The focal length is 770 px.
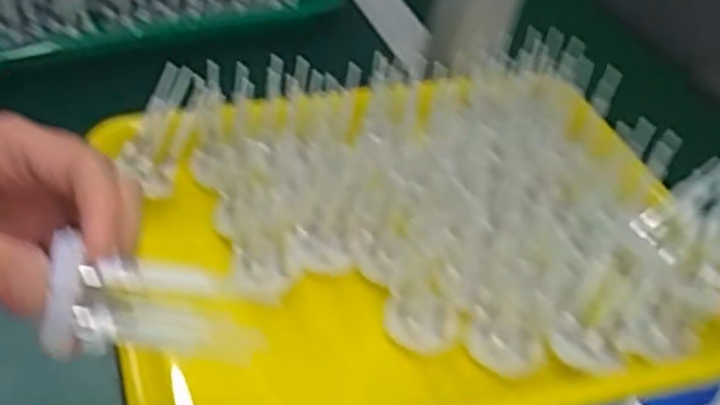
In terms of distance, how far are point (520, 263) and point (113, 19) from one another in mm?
359

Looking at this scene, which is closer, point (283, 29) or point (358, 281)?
point (358, 281)

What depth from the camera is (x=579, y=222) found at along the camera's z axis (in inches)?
18.64

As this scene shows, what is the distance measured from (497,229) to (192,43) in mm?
272

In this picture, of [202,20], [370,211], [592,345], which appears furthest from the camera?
[202,20]

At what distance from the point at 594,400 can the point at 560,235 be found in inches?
4.66

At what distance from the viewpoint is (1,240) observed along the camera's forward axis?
24.4cm

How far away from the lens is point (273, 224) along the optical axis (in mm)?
441

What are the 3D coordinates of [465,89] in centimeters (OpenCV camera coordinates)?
(6.7, -7.3, 52.0)

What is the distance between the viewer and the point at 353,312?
1.382ft

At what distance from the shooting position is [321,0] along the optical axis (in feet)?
2.14

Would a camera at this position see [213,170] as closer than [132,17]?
Yes

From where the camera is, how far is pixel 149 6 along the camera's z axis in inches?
23.31

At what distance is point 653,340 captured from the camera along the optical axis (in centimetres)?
41.3

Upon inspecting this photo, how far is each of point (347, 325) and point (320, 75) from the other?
0.14m

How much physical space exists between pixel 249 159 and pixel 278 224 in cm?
5.7

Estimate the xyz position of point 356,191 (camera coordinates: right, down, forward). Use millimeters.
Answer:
(-3, -7, 462)

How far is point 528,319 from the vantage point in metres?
0.41

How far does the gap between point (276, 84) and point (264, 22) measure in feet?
0.52

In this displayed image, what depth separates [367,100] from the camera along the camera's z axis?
0.52 metres

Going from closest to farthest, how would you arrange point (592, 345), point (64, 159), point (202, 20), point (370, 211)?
point (64, 159) < point (592, 345) < point (370, 211) < point (202, 20)

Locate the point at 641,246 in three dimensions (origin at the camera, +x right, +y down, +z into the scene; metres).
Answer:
(0.153, 0.025, 0.448)

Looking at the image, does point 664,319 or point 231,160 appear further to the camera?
point 231,160
